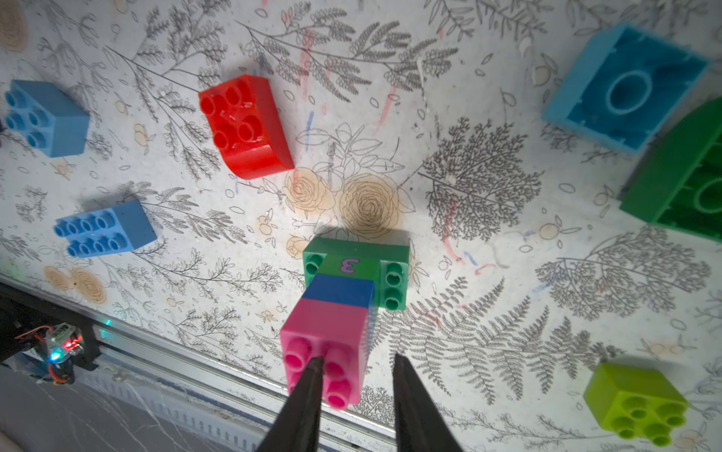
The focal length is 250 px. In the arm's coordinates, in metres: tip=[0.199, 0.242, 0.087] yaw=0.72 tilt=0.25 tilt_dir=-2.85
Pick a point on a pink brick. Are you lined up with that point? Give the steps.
Pink brick: at (324, 332)
Spot straight below the gripper: (358, 370)
Offset right in the picture ≈ -0.014 m
Offset up in the picture ≈ 0.012 m
Picture right, in the arm's axes = (cos(yaw), sin(yaw)) = (cos(0.72), sin(0.72)) = (0.752, 0.659)
Picture up, in the arm's axes = (-sin(yaw), cos(yaw)) = (-0.659, 0.752)
Move = offset right × picture right + offset up × picture up = -0.014 × (0.752, 0.659) + 0.012 × (-0.659, 0.752) = (-0.018, 0.000) m
Goal = tip + move = (0.199, 0.242) + (-0.018, 0.000) = (0.181, 0.242) m
Length of the move = √((-0.018)² + 0.000²) = 0.018 m
Lined up (within 0.02 m)? 0.018 < 0.02, so yes
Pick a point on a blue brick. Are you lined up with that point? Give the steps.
Blue brick: at (337, 291)
Spot straight below the gripper: (358, 370)
Offset right in the picture ≈ -0.016 m
Offset up in the picture ≈ 0.012 m
Picture right, in the arm's axes = (cos(yaw), sin(yaw)) = (cos(0.72), sin(0.72)) = (0.752, 0.659)
Picture up, in the arm's axes = (-sin(yaw), cos(yaw)) = (-0.659, 0.752)
Move = offset right × picture right + offset up × picture up = -0.016 × (0.752, 0.659) + 0.012 × (-0.659, 0.752) = (-0.020, -0.002) m
Goal = tip + move = (0.199, 0.242) + (-0.020, -0.002) = (0.179, 0.240) m
Length of the move = √((-0.020)² + (-0.002)²) = 0.02010 m
Lined up (within 0.02 m)? 0.02010 ≥ 0.02, so no
